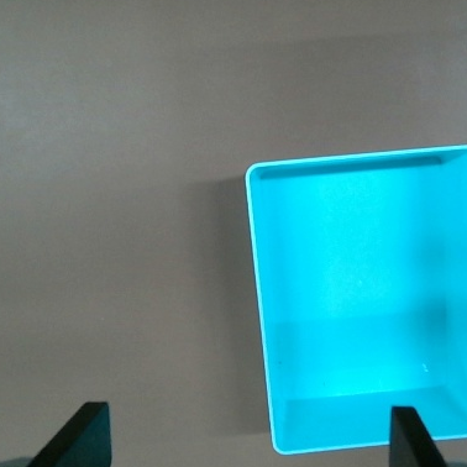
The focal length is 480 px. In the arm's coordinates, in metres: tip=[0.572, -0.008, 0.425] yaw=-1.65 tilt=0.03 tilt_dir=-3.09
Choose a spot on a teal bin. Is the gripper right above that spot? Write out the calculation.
Teal bin: pixel (370, 241)
Where the gripper would land: (272, 237)
Offset right in the image ≈ 0.121 m
Offset up in the image ≈ -0.007 m
Image right, in the arm's axes = (cos(yaw), sin(yaw)) = (cos(-1.65), sin(-1.65)) = (-0.079, -0.997)
Image up, in the arm's axes = (-sin(yaw), cos(yaw)) = (0.997, -0.079)
Move = offset right · image right + offset up · image up = 0.121 · (-0.079, -0.997) + (-0.007) · (0.997, -0.079) = (-0.017, -0.120) m
Target = tip + move = (0.572, -0.008) + (-0.017, -0.120) = (0.555, -0.128) m
Length of the move = √((-0.017)² + (-0.120)²) = 0.121 m
Lined up (within 0.02 m)? 0.121 ≥ 0.02, so no
